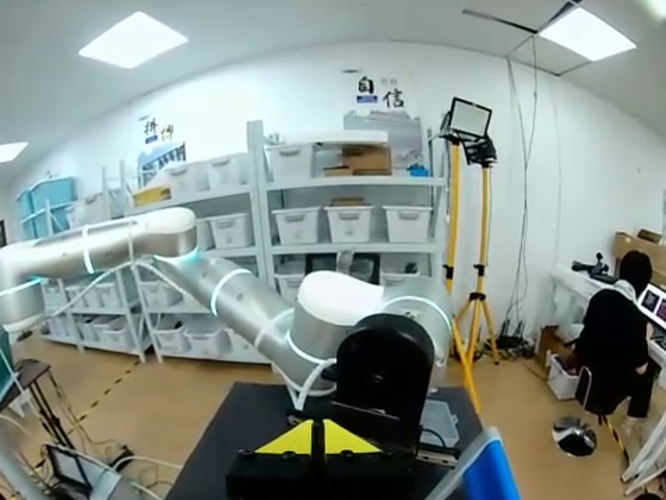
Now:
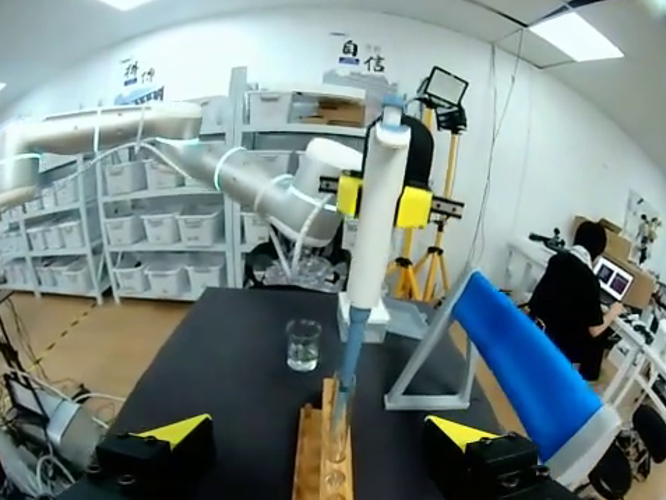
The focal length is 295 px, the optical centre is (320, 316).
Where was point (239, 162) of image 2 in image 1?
[234, 294]
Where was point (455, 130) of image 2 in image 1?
[486, 163]
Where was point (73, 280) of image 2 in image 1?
[114, 338]
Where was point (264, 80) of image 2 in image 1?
[284, 130]
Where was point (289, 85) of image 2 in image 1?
[309, 135]
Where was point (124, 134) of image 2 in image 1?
[115, 257]
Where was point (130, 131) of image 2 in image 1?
[120, 253]
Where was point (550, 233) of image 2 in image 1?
[593, 259]
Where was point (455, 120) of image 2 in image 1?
[484, 153]
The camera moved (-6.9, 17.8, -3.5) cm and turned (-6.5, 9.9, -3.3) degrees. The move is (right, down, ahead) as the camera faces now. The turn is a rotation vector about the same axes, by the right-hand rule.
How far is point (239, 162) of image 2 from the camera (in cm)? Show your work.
In image 1: (234, 294)
Lens distortion: too large to triangulate
Estimated depth: about 46.3 cm
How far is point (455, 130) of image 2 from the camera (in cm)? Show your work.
In image 1: (486, 163)
Lens distortion: too large to triangulate
Estimated depth: about 154.1 cm
